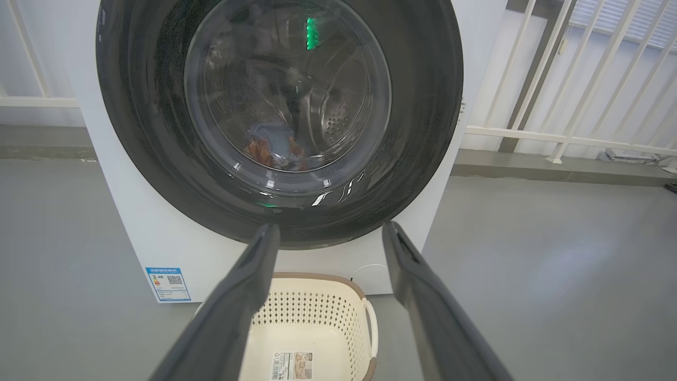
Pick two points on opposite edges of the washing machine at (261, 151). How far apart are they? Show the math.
True size ≈ 56.1 cm
Endpoints: (95, 151), (457, 151)
Size in pixels = 457 - 95 = 362 px
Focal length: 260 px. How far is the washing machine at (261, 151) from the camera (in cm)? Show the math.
Distance = focal length × true size / size in pixels = 260 × 56.1 / 362 = 40.3 cm
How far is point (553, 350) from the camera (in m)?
0.543
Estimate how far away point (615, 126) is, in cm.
125.6
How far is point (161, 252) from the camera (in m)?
0.474
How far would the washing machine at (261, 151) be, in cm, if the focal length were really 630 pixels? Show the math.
Distance = focal length × true size / size in pixels = 630 × 56.1 / 362 = 97.6 cm
